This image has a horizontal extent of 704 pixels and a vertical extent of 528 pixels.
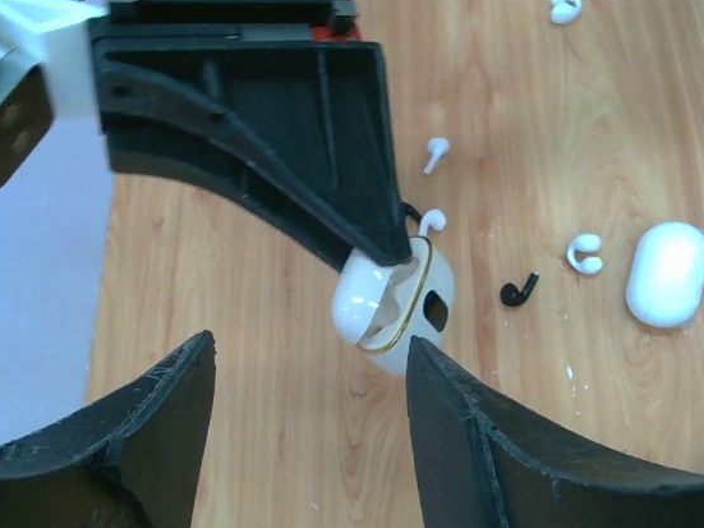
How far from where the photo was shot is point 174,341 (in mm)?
548

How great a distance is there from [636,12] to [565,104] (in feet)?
0.28

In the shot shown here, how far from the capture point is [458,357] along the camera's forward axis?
41.8cm

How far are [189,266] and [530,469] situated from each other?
1.757 ft

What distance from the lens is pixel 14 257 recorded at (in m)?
0.54

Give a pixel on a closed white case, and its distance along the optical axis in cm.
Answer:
[668, 274], 35.0 cm

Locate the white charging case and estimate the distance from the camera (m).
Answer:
[362,313], 0.198 m

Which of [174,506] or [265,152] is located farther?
[265,152]

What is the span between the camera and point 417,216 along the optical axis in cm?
46.2

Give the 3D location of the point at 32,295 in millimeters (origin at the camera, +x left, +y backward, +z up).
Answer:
(333, -552, -33)

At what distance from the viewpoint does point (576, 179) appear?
16.41 inches

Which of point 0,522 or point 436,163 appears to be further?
point 436,163

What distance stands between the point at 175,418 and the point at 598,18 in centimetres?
46.4

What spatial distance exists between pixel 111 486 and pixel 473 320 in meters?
0.37

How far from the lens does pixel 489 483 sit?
0.263 feet

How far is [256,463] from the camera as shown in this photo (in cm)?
46.8

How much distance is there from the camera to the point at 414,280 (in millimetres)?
209

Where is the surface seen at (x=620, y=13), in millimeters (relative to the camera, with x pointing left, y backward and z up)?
(-203, -438, 190)

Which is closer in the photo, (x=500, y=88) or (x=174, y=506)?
(x=174, y=506)
